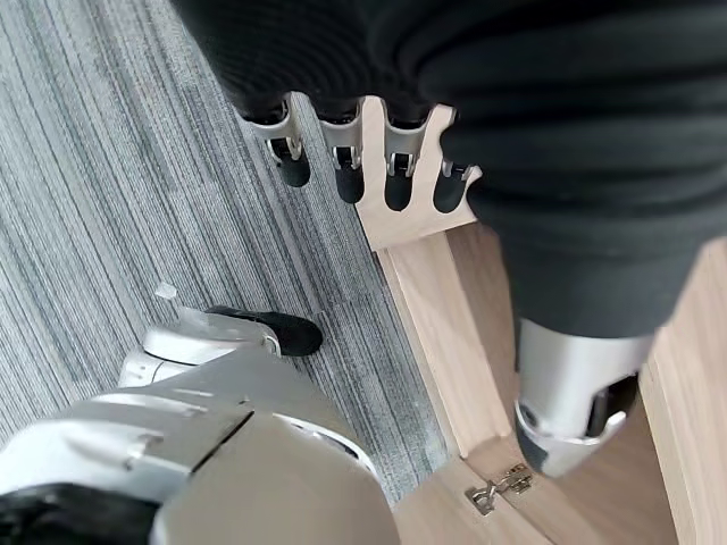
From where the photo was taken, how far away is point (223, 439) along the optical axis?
0.13 meters

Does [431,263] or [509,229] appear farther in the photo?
[431,263]

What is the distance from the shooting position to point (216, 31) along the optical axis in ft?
0.22

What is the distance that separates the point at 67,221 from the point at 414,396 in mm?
620

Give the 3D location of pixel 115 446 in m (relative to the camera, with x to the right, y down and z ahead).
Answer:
(-0.091, 0.054, 0.124)

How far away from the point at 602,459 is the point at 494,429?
17.7 centimetres

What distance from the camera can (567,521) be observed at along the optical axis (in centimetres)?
42.4

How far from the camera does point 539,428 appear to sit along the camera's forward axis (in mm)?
83

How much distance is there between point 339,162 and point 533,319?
12.6 cm

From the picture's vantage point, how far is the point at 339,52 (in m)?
0.07

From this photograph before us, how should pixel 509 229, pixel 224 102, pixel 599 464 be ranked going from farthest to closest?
1. pixel 224 102
2. pixel 599 464
3. pixel 509 229

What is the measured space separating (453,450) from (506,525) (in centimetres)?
17.1

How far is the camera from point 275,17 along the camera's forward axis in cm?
6.3

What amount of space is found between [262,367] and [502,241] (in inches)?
8.33

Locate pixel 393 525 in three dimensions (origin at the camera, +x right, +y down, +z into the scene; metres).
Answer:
(0.010, 0.112, 0.170)

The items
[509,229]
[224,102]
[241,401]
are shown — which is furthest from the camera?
[224,102]

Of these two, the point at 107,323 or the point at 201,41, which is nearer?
the point at 201,41

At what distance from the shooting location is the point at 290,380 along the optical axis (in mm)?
230

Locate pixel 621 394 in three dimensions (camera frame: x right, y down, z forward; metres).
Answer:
(0.051, 0.021, 0.072)

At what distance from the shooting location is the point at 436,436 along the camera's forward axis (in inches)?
26.30

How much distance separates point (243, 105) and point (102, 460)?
12.7cm

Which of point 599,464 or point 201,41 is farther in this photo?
point 599,464

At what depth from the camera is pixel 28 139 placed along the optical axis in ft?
1.63
